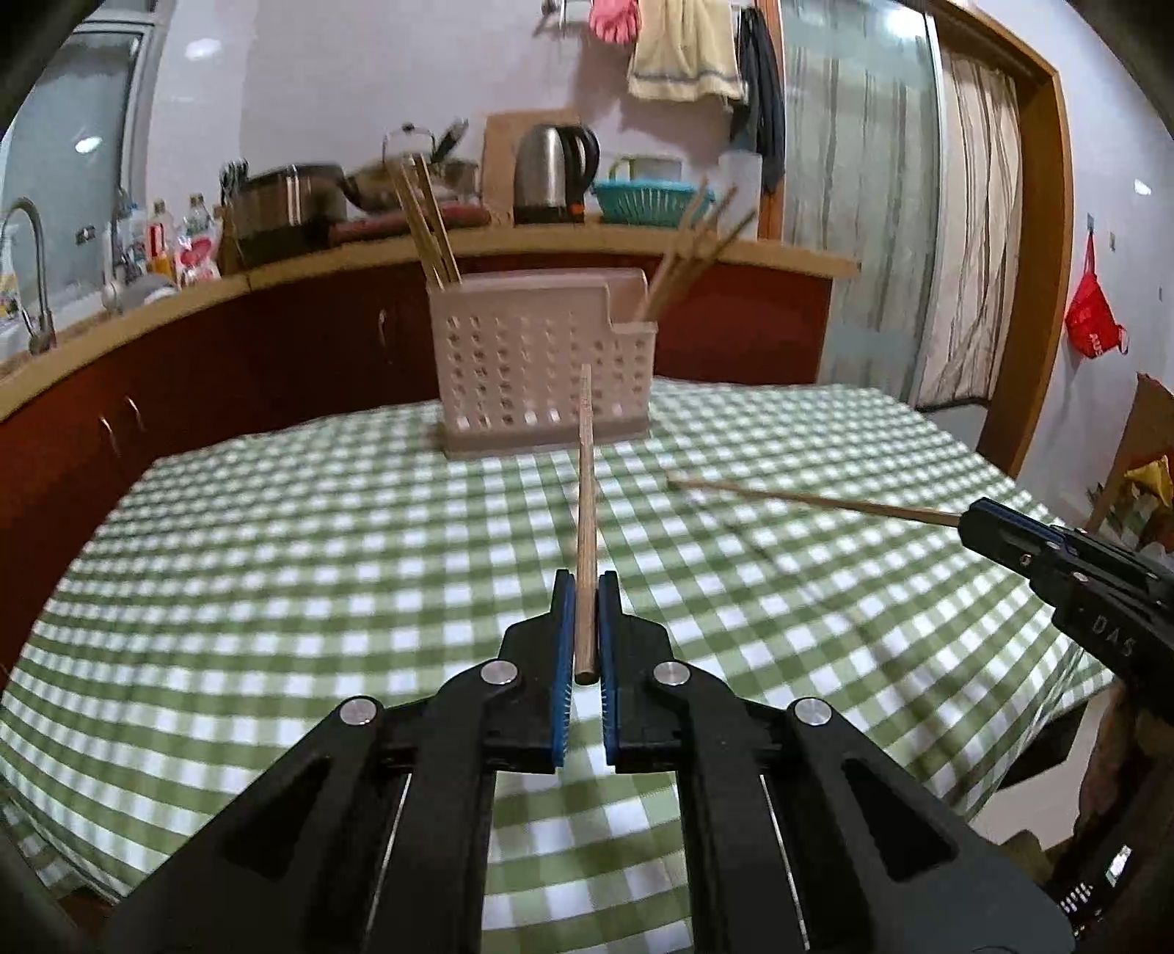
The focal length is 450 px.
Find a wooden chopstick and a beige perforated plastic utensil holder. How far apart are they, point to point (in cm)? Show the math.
Wooden chopstick: pixel (585, 555), depth ≈ 13.3 cm
Beige perforated plastic utensil holder: pixel (515, 336), depth ≈ 32.8 cm
Offset in the image plane ≈ 13.9 cm
Depth offset = 32.8 − 13.3 = 19.5 cm
Straight-line distance = √(offset in the image plane² + depth offset²) = √(13.9² + 19.5²) = 23.9 cm
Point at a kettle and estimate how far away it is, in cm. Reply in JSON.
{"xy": [556, 164], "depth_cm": 73.1}
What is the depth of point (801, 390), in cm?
54.8
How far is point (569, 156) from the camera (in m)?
0.719
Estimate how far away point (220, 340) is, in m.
0.610
